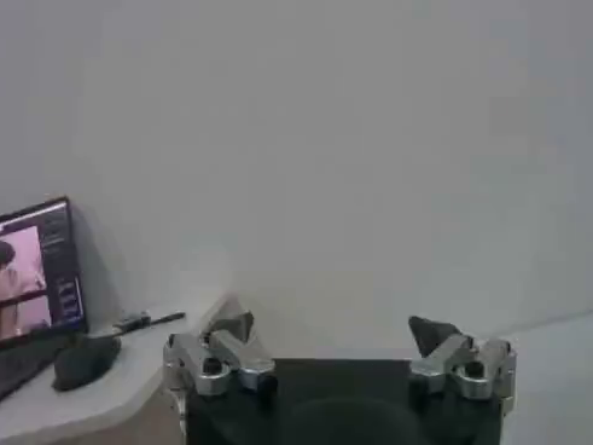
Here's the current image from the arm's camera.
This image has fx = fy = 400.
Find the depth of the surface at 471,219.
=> It's roughly 25.8 inches from the lens.
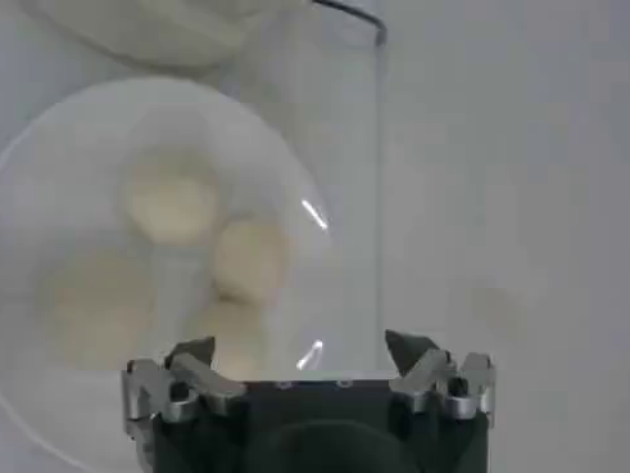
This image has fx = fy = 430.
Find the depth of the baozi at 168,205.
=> It's roughly 13.5 inches from the lens.
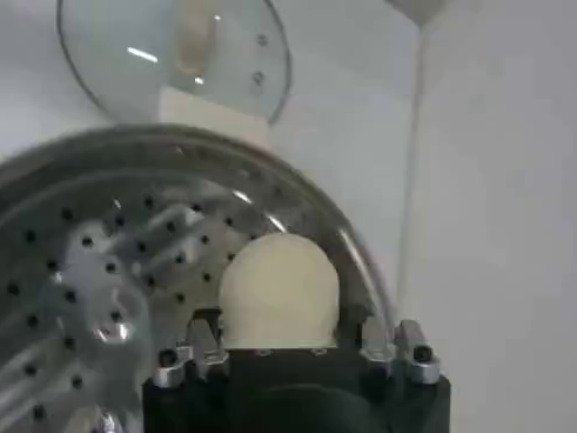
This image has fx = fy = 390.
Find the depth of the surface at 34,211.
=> It's roughly 9.2 inches from the lens.
